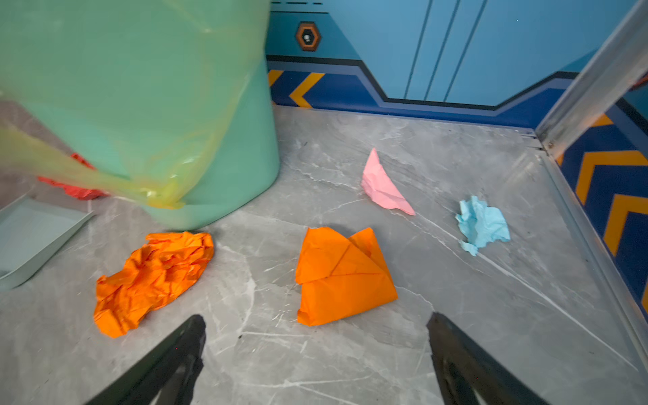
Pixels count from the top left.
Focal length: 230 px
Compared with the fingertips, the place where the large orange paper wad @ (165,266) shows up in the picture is higher.
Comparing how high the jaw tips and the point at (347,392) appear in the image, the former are higher.
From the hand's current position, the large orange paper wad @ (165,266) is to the left.
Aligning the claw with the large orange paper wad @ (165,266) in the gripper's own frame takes 166 mm left and 94 mm down.
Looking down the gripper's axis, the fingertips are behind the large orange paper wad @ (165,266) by 135 mm.
